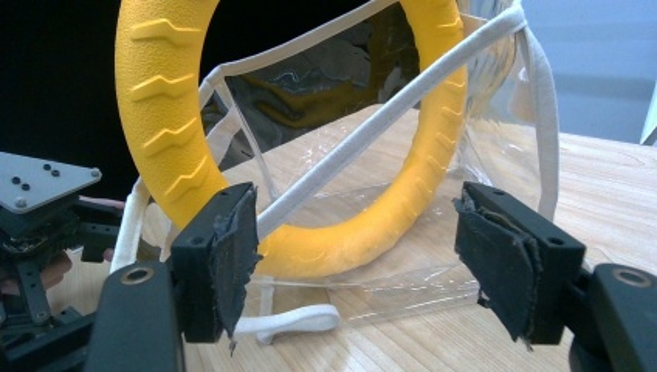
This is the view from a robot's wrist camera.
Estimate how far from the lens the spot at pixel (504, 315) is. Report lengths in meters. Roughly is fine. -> 0.08
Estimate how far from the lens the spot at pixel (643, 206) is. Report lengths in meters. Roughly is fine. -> 0.30
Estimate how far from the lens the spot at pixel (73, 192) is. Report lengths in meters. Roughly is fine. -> 0.27
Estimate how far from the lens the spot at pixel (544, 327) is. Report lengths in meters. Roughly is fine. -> 0.07
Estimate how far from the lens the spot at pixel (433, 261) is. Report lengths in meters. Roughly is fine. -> 0.29
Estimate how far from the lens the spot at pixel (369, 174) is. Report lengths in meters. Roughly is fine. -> 0.44
